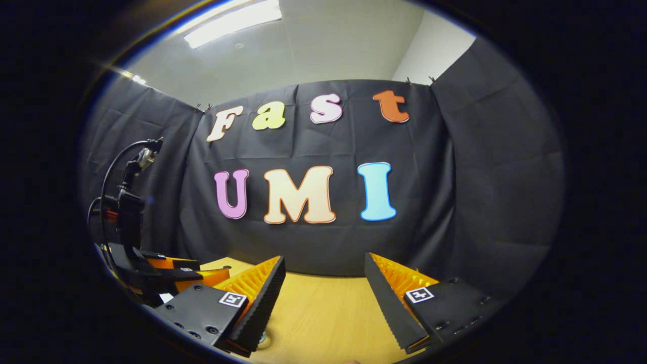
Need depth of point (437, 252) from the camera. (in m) It's 0.676 metres away.
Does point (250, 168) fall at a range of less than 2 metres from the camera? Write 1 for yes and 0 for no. 1
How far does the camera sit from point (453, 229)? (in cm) I'd say 67.6 centimetres.
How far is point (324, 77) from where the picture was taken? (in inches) The camera is 77.2 inches from point (324, 77).
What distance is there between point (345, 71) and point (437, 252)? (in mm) roughly 2638 millimetres
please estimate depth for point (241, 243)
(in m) Around 0.775 metres.
